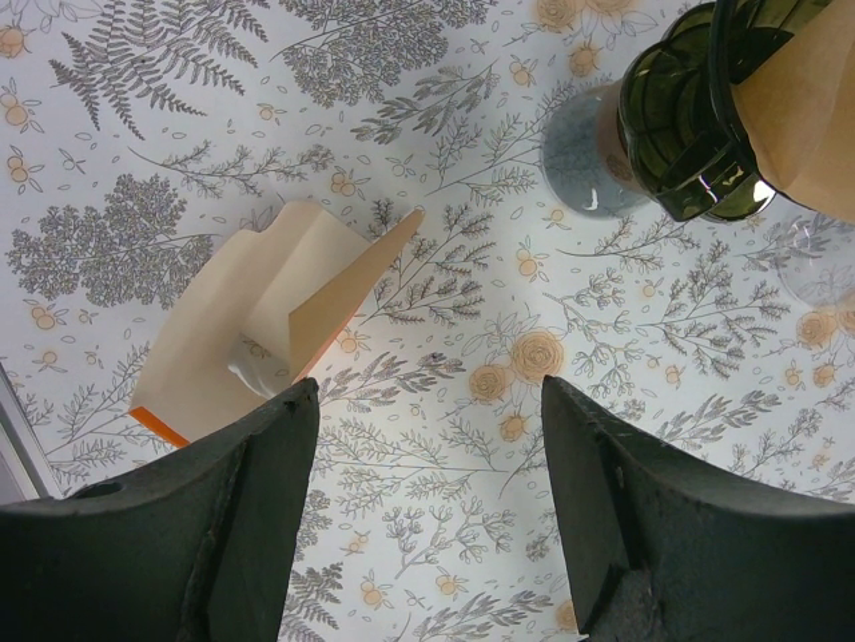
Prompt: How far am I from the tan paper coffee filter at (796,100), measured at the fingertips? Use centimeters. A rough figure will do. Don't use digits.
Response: Thirteen centimetres.

